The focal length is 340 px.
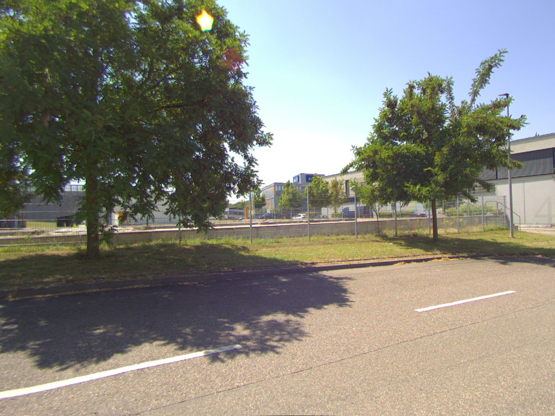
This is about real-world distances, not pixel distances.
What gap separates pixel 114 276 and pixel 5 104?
11.5 ft

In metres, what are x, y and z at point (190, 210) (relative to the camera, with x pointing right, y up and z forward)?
(-2.15, -0.07, 8.63)

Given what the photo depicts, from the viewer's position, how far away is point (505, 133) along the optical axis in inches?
520

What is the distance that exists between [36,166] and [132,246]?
20.8 feet

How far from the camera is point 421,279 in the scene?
787cm

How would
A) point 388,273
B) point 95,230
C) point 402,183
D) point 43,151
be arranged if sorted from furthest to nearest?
point 402,183 → point 388,273 → point 95,230 → point 43,151

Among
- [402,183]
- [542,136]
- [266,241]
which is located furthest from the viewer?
[542,136]

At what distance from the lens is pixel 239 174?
31.9 feet

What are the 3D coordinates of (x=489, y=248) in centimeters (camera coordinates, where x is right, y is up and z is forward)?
(858, -156, 1335)

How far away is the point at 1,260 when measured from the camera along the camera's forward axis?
8.36 metres

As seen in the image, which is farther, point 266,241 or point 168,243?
point 266,241

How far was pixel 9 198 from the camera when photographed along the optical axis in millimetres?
6693

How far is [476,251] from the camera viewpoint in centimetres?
1248

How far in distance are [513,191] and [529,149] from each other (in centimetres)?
461

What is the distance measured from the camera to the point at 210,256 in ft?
32.4

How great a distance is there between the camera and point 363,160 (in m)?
13.5

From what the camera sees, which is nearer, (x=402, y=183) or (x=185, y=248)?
(x=185, y=248)

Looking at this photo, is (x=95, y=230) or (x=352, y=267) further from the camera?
(x=352, y=267)

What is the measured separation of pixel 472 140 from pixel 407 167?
2.64m

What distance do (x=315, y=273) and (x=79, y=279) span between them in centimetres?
510

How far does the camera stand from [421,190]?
1221cm

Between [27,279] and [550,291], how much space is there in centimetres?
1032

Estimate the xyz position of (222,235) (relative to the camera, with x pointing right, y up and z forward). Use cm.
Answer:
(-208, -100, 1310)
